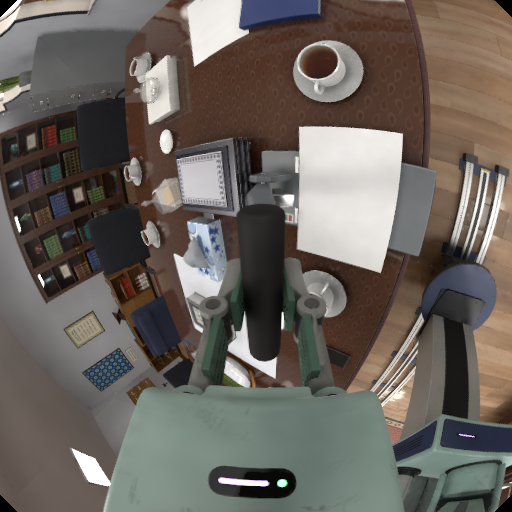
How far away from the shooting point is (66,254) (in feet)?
7.352

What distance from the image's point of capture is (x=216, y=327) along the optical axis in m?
0.089

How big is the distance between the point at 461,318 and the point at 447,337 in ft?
0.563

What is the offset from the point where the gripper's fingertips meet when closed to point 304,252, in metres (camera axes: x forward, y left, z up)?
(0.364, -0.112, 0.028)

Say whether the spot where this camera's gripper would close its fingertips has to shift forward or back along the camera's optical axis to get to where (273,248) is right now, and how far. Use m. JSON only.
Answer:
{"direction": "back", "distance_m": 0.037}

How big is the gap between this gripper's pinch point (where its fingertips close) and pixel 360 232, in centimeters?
30.2

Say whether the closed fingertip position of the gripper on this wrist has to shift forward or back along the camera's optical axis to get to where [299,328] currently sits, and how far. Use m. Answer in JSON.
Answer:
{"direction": "back", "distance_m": 0.034}

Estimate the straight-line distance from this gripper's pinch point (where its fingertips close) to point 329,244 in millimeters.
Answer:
315

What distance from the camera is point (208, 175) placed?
0.466 m

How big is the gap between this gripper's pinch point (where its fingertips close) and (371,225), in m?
0.300

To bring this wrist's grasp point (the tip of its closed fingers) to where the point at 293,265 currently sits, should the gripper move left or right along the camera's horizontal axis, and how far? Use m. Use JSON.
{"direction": "right", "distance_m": 0.019}

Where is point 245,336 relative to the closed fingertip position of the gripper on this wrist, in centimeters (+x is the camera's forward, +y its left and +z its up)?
(70.5, 4.9, -31.8)

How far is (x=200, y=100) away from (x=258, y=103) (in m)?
0.210

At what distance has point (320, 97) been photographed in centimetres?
30.5

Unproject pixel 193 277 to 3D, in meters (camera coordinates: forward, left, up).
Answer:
(0.893, 0.274, -0.094)

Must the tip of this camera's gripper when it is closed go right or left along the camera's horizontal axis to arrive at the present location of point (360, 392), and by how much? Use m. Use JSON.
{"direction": "right", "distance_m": 0.024}

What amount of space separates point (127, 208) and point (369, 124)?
1.696 meters

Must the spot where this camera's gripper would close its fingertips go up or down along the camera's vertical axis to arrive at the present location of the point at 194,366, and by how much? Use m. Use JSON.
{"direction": "down", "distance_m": 0.027}

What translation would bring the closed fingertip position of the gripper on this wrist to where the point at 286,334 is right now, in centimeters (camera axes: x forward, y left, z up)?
(53.6, -9.8, -24.5)

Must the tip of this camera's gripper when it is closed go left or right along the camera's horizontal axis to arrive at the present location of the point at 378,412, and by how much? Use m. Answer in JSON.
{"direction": "right", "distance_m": 0.027}
